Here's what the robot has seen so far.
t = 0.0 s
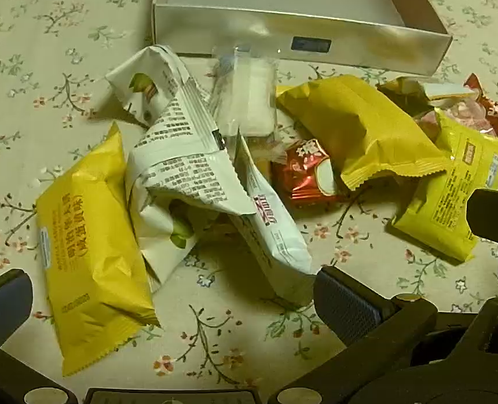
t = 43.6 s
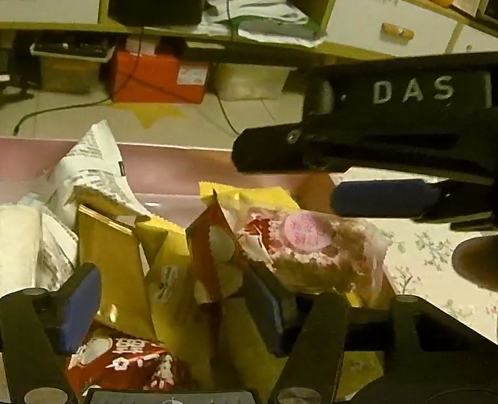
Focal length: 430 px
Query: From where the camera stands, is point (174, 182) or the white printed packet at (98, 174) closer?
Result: the white printed packet at (98, 174)
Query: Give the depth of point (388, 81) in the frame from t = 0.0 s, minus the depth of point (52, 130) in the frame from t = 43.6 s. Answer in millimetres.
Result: -491 millimetres
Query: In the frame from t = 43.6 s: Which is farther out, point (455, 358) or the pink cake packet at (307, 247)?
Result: the pink cake packet at (307, 247)
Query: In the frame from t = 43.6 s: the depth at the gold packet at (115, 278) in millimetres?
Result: 182 millimetres
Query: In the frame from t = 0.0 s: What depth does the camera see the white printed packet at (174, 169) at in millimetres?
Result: 185 millimetres
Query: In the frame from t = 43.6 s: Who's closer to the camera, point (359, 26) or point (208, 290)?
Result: point (208, 290)
